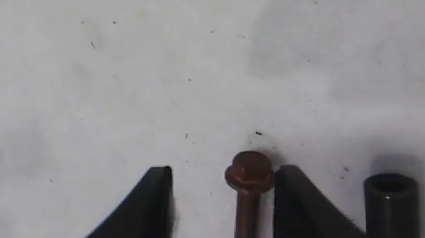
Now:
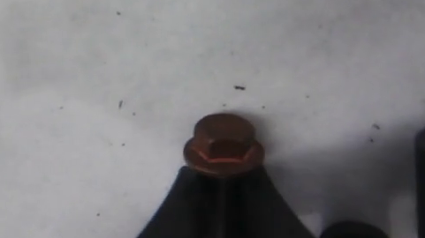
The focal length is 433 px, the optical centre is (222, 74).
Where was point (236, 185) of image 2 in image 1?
on the gripper
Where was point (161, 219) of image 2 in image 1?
on the gripper
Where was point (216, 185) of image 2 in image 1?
moved
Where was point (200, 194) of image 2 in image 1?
on the gripper
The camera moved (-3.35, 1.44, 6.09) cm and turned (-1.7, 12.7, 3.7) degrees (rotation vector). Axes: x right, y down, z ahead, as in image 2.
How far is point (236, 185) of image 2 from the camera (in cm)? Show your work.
In image 1: it moves with the camera, so can't triangulate
Depth by eye ~ 10.4 cm
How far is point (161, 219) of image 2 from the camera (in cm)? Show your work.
In image 1: it moves with the camera, so can't triangulate
Depth by eye ~ 8.5 cm
